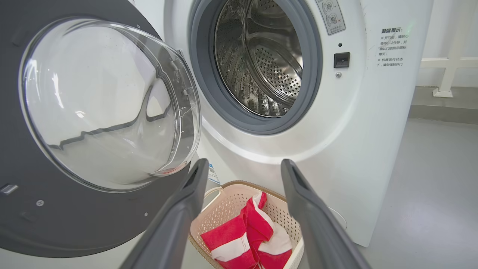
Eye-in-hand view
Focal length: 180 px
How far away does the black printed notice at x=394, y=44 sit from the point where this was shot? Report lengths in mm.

227mm

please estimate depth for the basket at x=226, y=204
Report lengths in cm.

62.1cm

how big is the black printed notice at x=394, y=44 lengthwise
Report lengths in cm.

4.9cm

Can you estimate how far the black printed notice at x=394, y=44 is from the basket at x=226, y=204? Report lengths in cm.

56.4cm

